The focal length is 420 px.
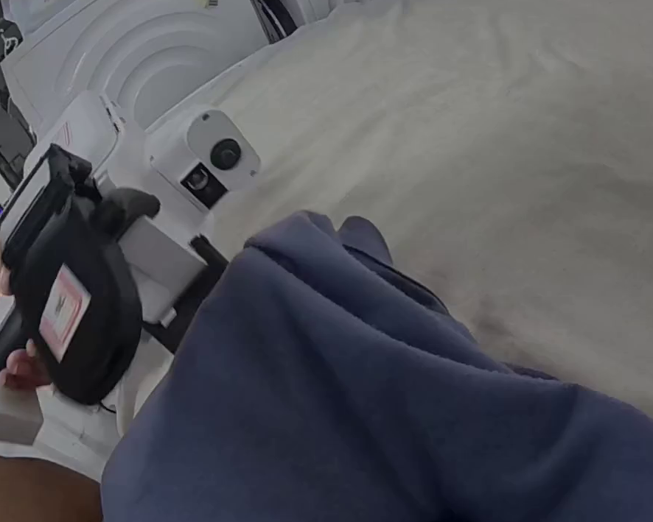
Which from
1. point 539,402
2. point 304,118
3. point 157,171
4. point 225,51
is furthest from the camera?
point 225,51

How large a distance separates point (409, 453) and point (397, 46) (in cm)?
49.2

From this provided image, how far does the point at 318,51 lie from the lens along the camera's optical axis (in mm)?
613

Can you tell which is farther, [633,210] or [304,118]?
[304,118]

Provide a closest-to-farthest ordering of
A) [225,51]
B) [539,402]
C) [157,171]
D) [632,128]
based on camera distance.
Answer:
[539,402] → [157,171] → [632,128] → [225,51]

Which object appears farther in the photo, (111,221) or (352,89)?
(352,89)

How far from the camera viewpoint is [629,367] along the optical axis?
0.385 ft

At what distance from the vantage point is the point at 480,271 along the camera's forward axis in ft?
0.59

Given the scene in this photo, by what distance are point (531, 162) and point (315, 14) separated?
961mm

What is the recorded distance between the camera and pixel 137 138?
0.18 m

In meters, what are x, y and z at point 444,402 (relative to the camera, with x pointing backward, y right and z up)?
(-0.106, 0.031, -0.038)

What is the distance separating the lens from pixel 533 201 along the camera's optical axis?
0.20 meters

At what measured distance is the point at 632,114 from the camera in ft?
0.72

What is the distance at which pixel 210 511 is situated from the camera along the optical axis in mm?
117

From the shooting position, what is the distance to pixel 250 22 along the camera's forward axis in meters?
0.93

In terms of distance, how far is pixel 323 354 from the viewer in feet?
0.40

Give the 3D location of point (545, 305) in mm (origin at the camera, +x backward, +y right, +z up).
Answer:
(-152, 88, -16)

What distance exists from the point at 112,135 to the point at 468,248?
17.6 centimetres

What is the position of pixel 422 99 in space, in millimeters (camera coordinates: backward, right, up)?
(-335, 72, 138)

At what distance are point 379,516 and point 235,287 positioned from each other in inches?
3.27

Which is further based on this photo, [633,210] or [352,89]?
[352,89]

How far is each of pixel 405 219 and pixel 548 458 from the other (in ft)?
0.52
